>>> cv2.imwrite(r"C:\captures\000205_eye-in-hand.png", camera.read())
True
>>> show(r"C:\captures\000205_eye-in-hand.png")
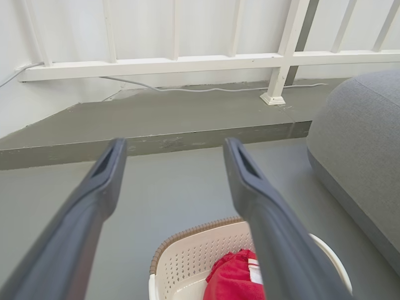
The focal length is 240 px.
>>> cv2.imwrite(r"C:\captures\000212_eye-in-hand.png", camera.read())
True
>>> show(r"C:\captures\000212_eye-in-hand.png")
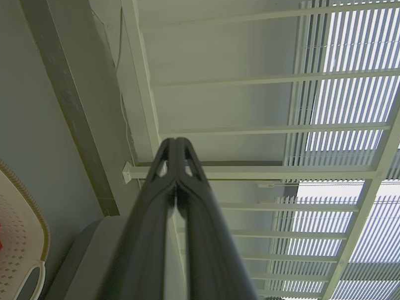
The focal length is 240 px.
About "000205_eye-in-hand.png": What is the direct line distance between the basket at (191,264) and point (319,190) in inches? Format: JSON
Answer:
{"value_in": 17.4}
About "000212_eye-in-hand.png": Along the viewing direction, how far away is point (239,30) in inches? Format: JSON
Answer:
{"value_in": 34.5}
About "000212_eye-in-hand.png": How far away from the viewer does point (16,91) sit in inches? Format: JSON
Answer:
{"value_in": 20.8}
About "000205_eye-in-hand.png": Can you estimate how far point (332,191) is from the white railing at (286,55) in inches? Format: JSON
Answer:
{"value_in": 18.1}
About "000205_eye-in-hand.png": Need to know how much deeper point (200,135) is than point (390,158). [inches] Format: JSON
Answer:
{"value_in": 11.6}
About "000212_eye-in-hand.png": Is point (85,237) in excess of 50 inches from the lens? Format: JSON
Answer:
{"value": false}
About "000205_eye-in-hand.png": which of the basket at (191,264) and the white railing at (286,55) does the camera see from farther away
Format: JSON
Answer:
{"value": "white railing"}
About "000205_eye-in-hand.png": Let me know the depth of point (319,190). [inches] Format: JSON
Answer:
{"value_in": 29.0}
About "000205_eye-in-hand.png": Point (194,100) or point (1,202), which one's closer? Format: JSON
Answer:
{"value": "point (1,202)"}
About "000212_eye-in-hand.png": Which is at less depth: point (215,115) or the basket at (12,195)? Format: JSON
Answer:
{"value": "basket at (12,195)"}
